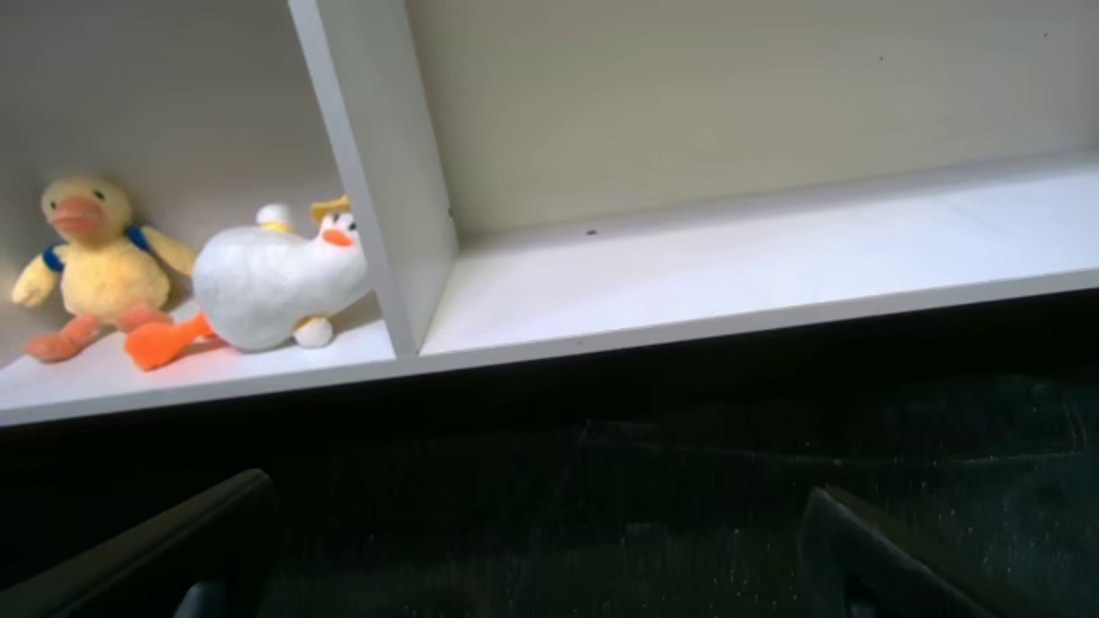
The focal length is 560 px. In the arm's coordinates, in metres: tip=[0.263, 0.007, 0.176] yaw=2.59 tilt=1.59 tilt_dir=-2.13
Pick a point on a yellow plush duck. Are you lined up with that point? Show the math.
Yellow plush duck: pixel (105, 266)
Where the gripper would land if lowered vertically: below the picture
Offset right in the picture: about -0.328 m
Offset up in the picture: about 0.291 m
Picture right, in the arm's axes = (cos(yaw), sin(yaw)) = (cos(2.59), sin(2.59)) = (-0.852, 0.524)
Picture up, in the arm's axes = (-sin(yaw), cos(yaw)) = (-0.524, -0.852)
Move = offset right * picture right + offset up * picture up = -0.328 * (-0.852, 0.524) + 0.291 * (-0.524, -0.852) = (0.127, -0.420) m
Target = tip + move = (0.263, 0.007) + (0.127, -0.420) = (0.390, -0.413) m
Length of the move = sqrt(0.127^2 + (-0.420)^2) = 0.439 m
Lined up (within 0.02 m)? 0.439 >= 0.02, so no
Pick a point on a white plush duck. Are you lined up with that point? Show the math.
White plush duck: pixel (277, 280)
Where the gripper would land if lowered vertically: below the picture
Offset right in the picture: about -0.168 m
Offset up in the picture: about 0.224 m
Picture right, in the arm's axes = (cos(yaw), sin(yaw)) = (cos(2.59), sin(2.59)) = (-0.852, 0.524)
Picture up, in the arm's axes = (-sin(yaw), cos(yaw)) = (-0.524, -0.852)
Move = offset right * picture right + offset up * picture up = -0.168 * (-0.852, 0.524) + 0.224 * (-0.524, -0.852) = (0.026, -0.279) m
Target = tip + move = (0.263, 0.007) + (0.026, -0.279) = (0.289, -0.272) m
Length of the move = sqrt(0.026^2 + (-0.279)^2) = 0.280 m
Lined up (within 0.02 m)? 0.280 >= 0.02, so no
